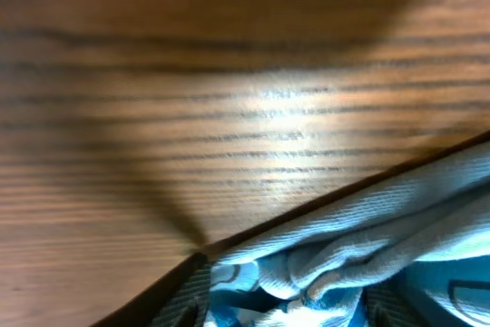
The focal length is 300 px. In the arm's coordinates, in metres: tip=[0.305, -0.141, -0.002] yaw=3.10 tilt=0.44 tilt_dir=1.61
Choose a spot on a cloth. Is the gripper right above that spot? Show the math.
Cloth: pixel (426, 219)
Spot straight below the gripper: (285, 268)
Gap right in the picture ≈ 0.036 m
Gap up in the picture ≈ 0.029 m
Picture right, in the arm's axes = (cos(yaw), sin(yaw)) = (cos(3.10), sin(3.10)) = (-0.999, 0.042)
Picture up, in the arm's axes = (-sin(yaw), cos(yaw)) = (-0.042, -0.999)
Move = gap right × picture right + gap up × picture up = 0.036 × (-0.999, 0.042) + 0.029 × (-0.042, -0.999) = (-0.037, -0.027) m
Goal = tip + move = (0.305, -0.141) + (-0.037, -0.027) = (0.268, -0.168) m
Length of the move = √((-0.037)² + (-0.027)²) = 0.046 m
Lined up (within 0.02 m)? 0.046 ≥ 0.02, so no
